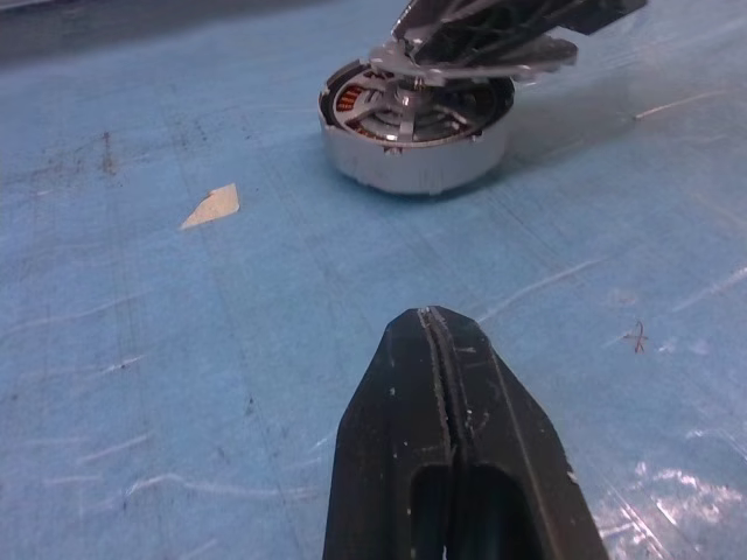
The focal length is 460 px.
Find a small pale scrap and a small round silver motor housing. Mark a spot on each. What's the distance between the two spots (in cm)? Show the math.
Small pale scrap: pixel (211, 207), depth ≈ 22.5 cm
Small round silver motor housing: pixel (407, 163), depth ≈ 19.7 cm
Difference in the image plane ≈ 9.5 cm
Depth difference = 22.5 − 19.7 = 2.8 cm
Straight-line distance = √(difference in the image plane² + depth difference²) = √(9.5² + 2.8²) = 9.9 cm
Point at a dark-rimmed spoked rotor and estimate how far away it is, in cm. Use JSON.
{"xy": [400, 104], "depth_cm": 19.6}
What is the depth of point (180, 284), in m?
0.19
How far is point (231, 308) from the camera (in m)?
0.17
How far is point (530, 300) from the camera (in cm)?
16.2
